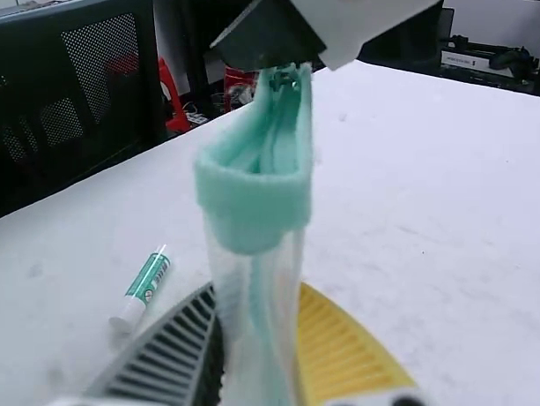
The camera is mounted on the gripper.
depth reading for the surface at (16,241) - 412 mm.
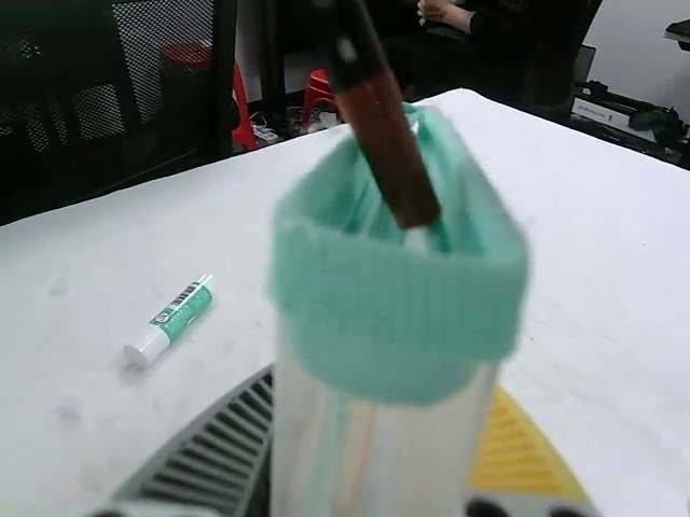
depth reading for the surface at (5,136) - 517 mm.
